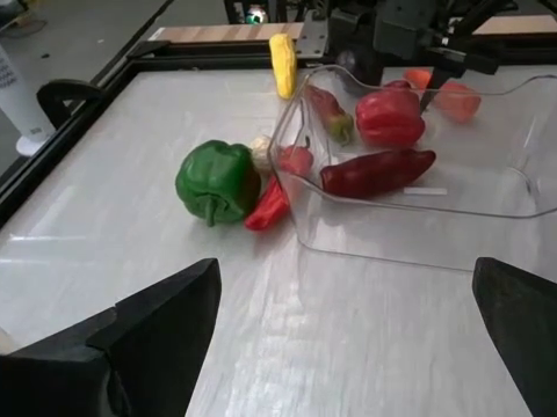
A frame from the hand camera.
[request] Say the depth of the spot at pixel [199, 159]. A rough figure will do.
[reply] roughly 37cm
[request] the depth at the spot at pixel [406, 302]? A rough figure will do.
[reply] roughly 31cm
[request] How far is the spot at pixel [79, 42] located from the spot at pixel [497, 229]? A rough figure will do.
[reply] roughly 351cm
